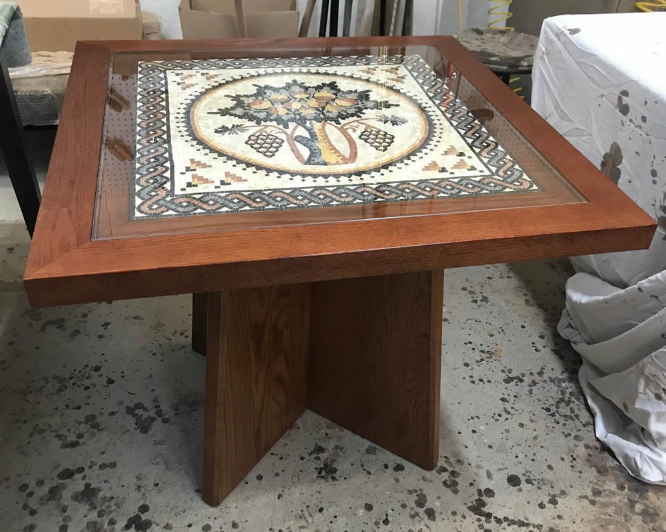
<question>Which one is closer to the lens, the glass table top insert or point (92, 359), in this image?</question>
<answer>The glass table top insert.</answer>
<question>Tell me the distance between point (92, 359) and the glass table top insert at pixel (306, 143).</question>
<answer>0.78 m.</answer>
<question>How far does the camera sit from point (510, 427)?</question>
<answer>1.92 m.</answer>
<question>is the camera less than 1 m away from point (228, 345)
Write 1 for yes and 0 for no.</question>
<answer>0</answer>
<question>Report the depth value at point (32, 447).</question>
<answer>1.82 m.</answer>
<question>How much is the distance from point (32, 447) to point (228, 345)?</question>
<answer>0.50 m.</answer>
